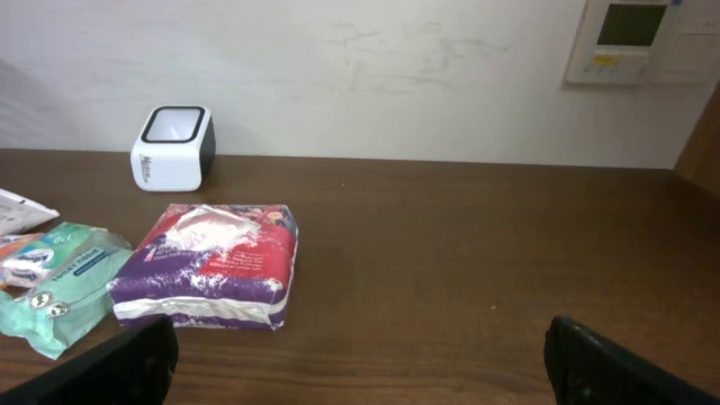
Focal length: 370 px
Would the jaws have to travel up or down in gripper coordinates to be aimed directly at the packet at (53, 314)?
down
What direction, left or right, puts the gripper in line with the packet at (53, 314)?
left
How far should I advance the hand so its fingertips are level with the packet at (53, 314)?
about 13.4cm
